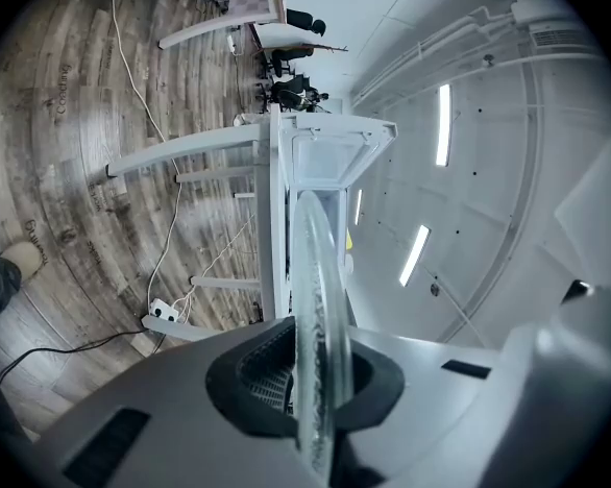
Question: What's the distance between pixel (357,228) and pixel (179,316), in mm? Answer in a sentence.
Answer: It comes to 5095 mm.

Question: which of pixel (179,316) and pixel (265,199) does the camera see from farther away
Answer in a sentence.
Answer: I'd go with pixel (179,316).

Question: Does pixel (234,196) fall at a range of less than 900 mm from the camera? Reply YES or NO.
Answer: NO.

